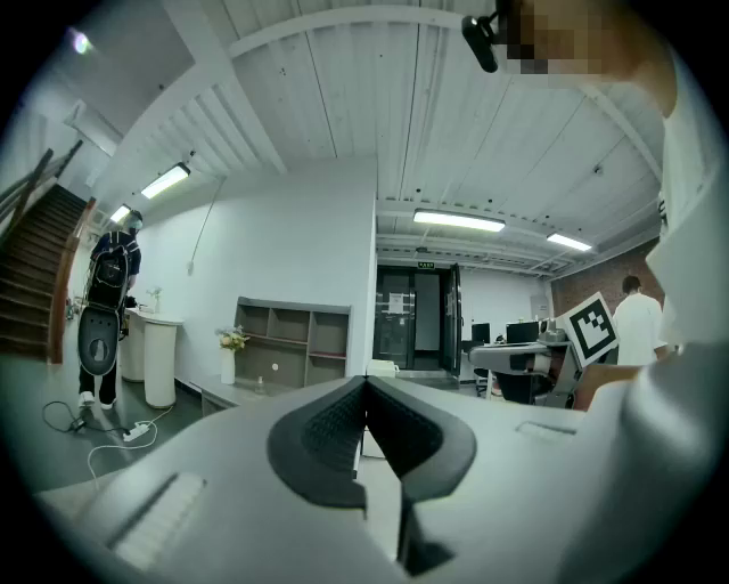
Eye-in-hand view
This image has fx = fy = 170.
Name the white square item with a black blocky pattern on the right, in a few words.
A printed fiducial marker
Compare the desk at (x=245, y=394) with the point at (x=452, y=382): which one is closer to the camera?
The desk at (x=245, y=394).
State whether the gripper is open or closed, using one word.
Closed
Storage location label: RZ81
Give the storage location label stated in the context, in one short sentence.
The storage location label is RZ81.
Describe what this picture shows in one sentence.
A fisheye view from a gripper shows an indoor room with white walls, a wooden staircase, an empty shelf unit, a vase of flowers, desks with monitors and a few people.
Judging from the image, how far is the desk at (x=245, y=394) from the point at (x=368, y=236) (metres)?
1.33 meters.
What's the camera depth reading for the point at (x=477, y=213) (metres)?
2.05 meters.
